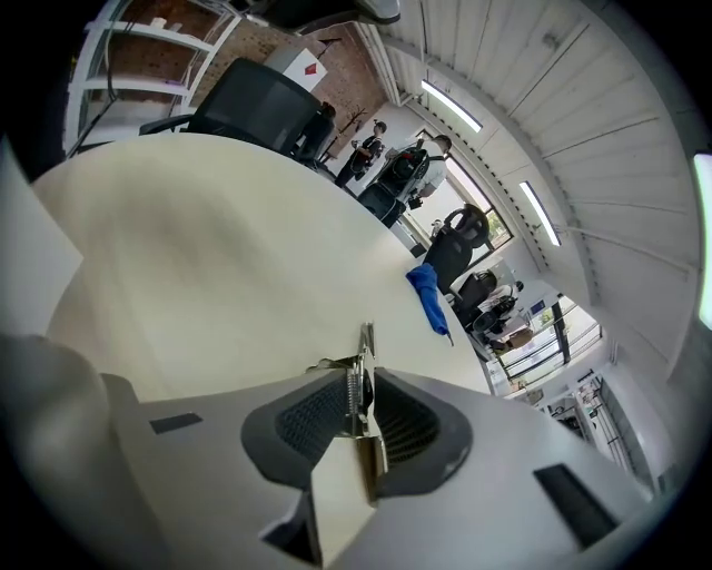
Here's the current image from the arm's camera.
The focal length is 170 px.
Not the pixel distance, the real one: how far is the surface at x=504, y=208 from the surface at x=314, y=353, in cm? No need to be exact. ~480cm.
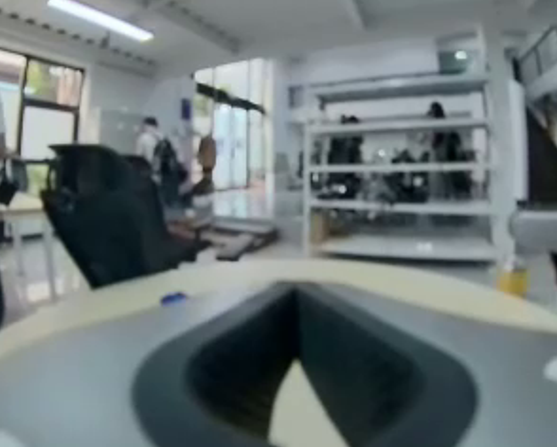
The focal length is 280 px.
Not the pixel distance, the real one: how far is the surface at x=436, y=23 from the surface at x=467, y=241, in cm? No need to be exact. ~252cm.
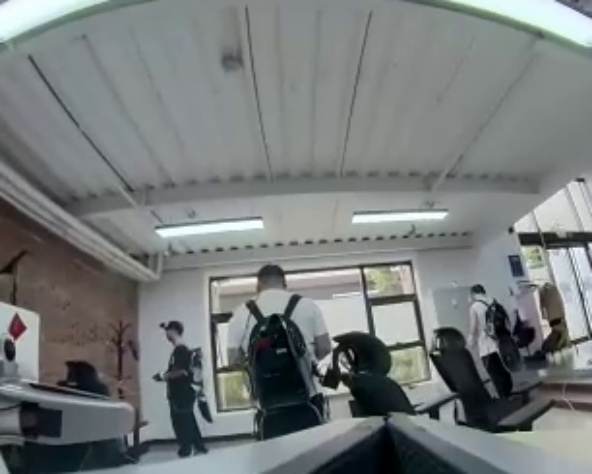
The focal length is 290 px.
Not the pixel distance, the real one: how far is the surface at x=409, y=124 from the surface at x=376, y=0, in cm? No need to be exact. ~130cm.
